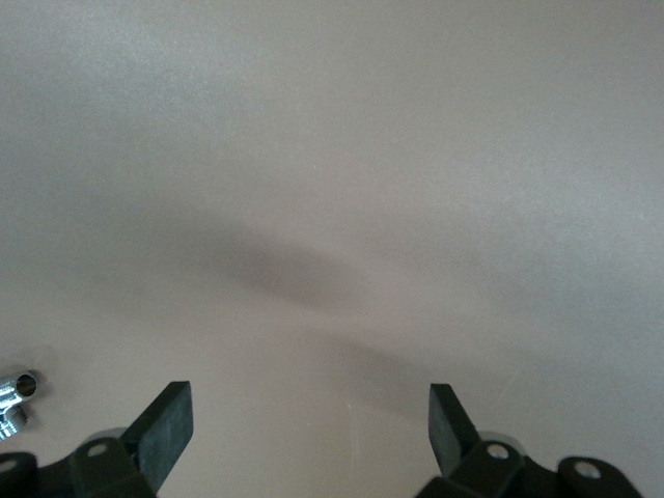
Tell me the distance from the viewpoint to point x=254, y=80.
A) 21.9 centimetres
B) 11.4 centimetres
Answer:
A
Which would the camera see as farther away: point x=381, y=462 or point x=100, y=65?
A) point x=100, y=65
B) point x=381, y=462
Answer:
B
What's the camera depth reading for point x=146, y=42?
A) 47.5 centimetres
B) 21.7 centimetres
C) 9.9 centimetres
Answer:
B
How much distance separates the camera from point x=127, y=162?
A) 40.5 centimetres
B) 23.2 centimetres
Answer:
B
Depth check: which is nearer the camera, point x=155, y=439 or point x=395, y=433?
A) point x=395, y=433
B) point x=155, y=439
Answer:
B
